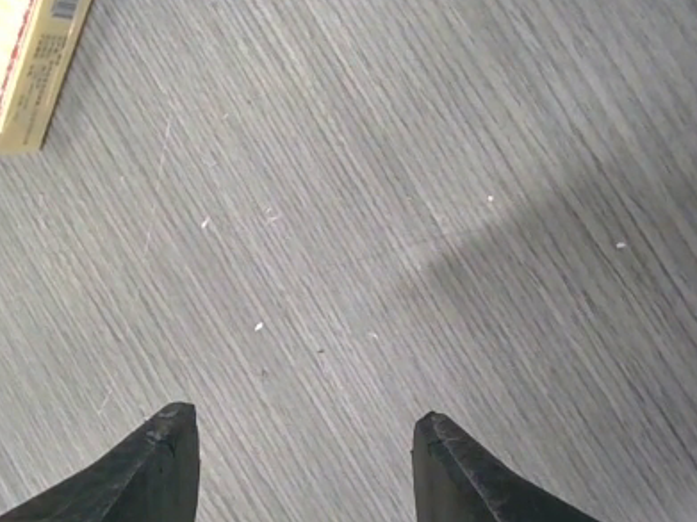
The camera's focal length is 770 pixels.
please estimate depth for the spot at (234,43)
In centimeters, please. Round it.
22
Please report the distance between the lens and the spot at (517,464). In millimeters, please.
200
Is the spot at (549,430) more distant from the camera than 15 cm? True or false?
true
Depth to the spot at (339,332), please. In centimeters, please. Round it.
22
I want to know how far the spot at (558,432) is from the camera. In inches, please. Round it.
8
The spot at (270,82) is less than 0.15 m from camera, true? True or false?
false
